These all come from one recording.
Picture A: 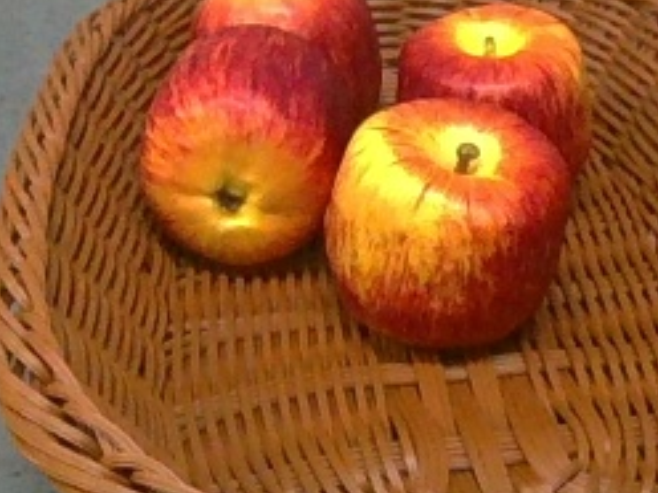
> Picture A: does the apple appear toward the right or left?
Right
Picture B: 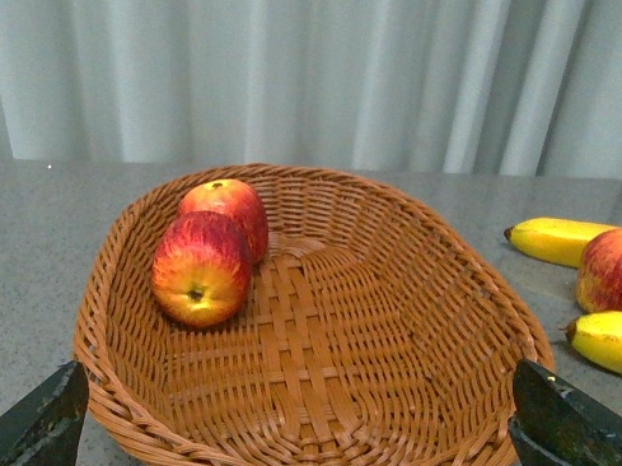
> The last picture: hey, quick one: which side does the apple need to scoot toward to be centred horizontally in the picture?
Right
